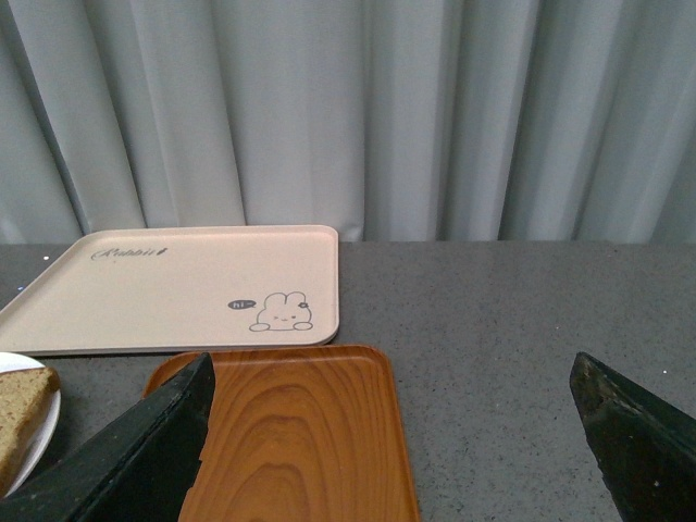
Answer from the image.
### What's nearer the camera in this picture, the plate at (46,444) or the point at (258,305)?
The plate at (46,444)

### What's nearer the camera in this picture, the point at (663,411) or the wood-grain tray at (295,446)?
The point at (663,411)

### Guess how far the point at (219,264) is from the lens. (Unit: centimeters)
~59.2 centimeters

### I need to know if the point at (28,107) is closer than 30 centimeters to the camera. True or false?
False

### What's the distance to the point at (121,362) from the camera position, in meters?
~0.436 meters

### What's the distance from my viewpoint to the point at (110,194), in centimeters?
~61.3 centimeters

